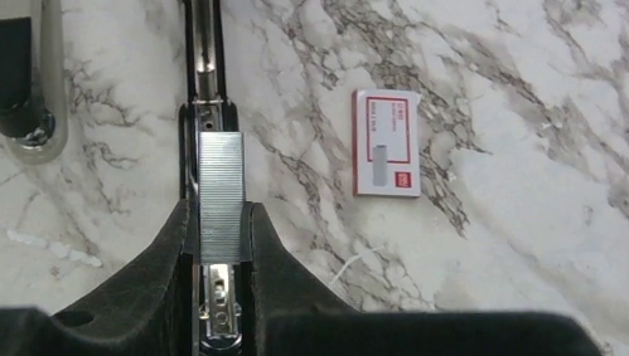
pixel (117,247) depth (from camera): 317 mm
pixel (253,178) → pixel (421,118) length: 117 mm
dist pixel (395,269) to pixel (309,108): 113 mm
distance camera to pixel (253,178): 340 mm
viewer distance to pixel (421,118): 366 mm
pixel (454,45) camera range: 381 mm
